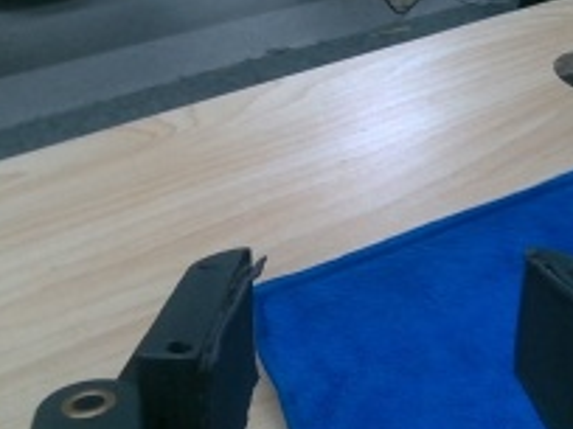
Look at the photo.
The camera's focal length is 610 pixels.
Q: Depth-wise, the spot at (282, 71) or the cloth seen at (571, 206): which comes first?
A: The cloth seen at (571, 206).
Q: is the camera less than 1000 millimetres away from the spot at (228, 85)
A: No.
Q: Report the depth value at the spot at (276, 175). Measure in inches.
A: 12.6 inches.
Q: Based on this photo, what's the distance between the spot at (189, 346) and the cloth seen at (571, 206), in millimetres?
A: 268 millimetres.
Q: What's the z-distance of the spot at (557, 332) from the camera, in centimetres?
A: 8.7 centimetres.
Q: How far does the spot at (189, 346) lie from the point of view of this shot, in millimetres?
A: 74 millimetres.
